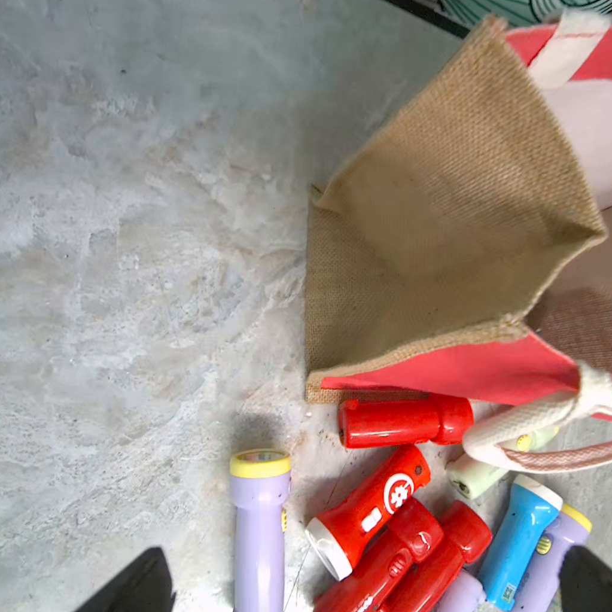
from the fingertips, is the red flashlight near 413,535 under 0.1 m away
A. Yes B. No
B

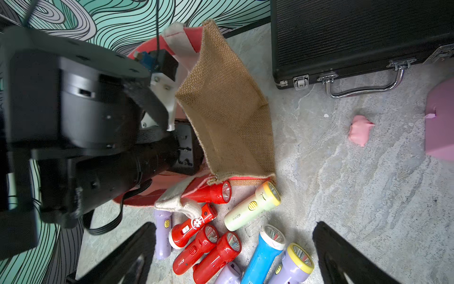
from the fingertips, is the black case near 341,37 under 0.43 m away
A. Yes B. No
A

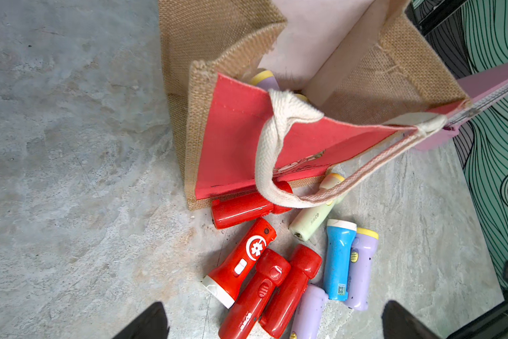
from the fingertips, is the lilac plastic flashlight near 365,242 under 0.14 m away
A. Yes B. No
B

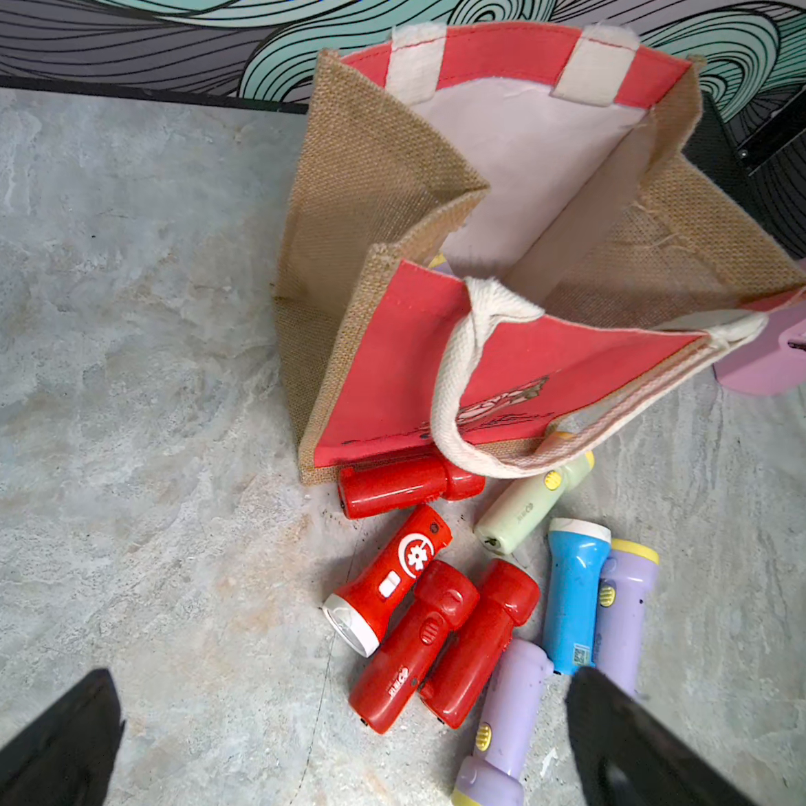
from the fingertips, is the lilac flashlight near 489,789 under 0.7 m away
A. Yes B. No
A

